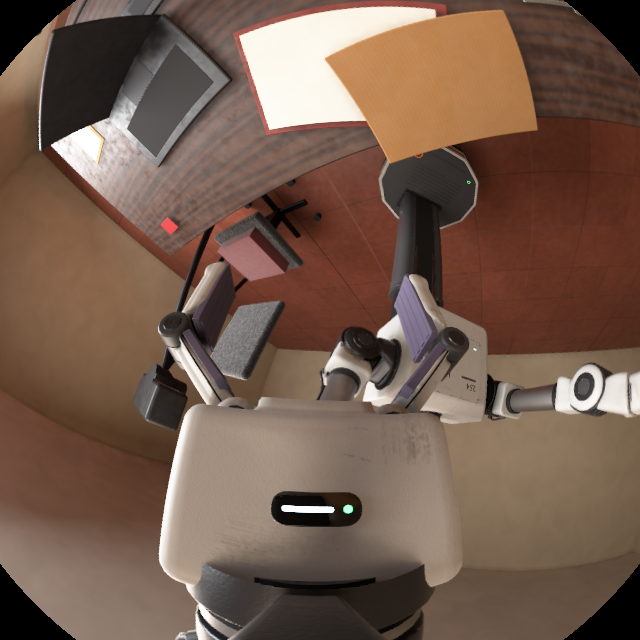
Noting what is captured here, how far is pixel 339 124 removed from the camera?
0.527 metres

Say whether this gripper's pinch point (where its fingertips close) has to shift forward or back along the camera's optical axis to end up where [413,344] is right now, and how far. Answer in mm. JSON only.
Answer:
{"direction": "back", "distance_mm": 19}

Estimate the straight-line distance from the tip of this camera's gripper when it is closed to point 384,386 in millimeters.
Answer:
450

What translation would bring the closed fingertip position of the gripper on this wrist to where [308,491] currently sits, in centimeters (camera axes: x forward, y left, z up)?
(-9.2, 0.1, -5.7)

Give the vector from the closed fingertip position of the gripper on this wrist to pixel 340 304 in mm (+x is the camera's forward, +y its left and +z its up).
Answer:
(2790, -250, 167)

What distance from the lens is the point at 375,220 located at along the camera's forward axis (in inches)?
66.62

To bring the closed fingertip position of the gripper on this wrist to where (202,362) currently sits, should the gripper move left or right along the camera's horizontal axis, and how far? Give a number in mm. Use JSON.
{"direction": "left", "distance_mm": 40}

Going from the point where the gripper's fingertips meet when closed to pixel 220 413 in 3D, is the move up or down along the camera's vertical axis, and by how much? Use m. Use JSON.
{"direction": "down", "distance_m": 0.044}

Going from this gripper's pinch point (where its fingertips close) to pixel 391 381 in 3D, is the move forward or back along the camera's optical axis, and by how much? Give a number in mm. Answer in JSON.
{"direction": "forward", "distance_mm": 374}

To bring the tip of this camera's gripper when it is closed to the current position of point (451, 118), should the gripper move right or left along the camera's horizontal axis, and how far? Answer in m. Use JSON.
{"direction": "right", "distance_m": 0.323}

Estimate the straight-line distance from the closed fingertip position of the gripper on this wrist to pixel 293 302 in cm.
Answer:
311.5

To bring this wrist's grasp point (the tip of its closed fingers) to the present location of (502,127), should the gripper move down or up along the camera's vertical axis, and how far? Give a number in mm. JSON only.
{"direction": "up", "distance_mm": 467}

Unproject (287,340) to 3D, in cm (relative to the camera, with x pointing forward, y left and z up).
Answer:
(465.9, 63.0, -39.7)

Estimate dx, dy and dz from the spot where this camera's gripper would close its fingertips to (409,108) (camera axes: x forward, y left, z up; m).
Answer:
(0.260, -0.215, 0.484)

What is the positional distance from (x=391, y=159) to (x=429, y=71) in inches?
10.86

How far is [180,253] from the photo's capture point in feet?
9.437

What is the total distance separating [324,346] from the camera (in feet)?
14.308

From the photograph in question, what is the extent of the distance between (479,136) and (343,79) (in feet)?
1.201

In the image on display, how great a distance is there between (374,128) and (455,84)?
246 millimetres

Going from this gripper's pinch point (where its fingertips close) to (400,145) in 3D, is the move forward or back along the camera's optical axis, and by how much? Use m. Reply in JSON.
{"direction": "forward", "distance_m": 0.358}
